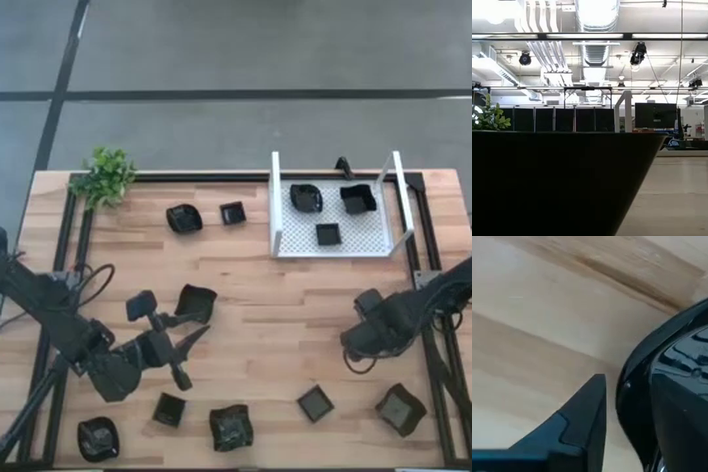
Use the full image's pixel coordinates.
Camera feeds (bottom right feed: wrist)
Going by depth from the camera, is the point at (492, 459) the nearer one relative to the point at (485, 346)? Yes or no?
Yes
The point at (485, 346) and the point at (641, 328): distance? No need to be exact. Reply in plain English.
Somewhere around 0.07 meters.
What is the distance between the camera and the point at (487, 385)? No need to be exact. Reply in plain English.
That's 0.14 meters.
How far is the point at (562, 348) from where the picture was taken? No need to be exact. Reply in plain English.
Depth: 0.14 meters.
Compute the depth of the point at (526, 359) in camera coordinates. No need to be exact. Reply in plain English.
0.14 meters, roughly.
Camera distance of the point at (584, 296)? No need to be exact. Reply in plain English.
0.13 meters or so.
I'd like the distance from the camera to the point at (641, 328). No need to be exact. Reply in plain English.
Roughly 0.13 meters from the viewpoint.
